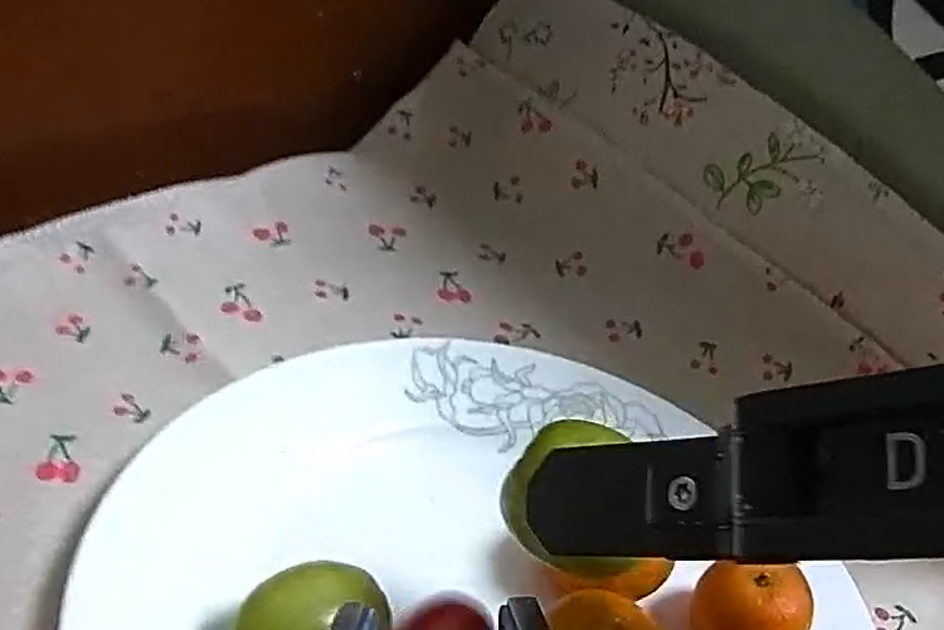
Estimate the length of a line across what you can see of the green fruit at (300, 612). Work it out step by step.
Physical size: about 3.3 cm
Endpoints: (235, 628), (382, 594)
Size in pixels = sqrt((382 - 235)^2 + (628 - 594)^2) = 151 px
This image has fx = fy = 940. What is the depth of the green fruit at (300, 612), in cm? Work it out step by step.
Distance = focal length * physical size / size in pixels = 940 * 3.3 / 151 = 20.5 cm
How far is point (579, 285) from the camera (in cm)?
34.5
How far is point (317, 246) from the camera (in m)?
0.34
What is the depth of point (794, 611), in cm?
21.7
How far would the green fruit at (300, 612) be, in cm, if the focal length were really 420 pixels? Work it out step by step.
Distance = focal length * physical size / size in pixels = 420 * 3.3 / 151 = 9.2 cm
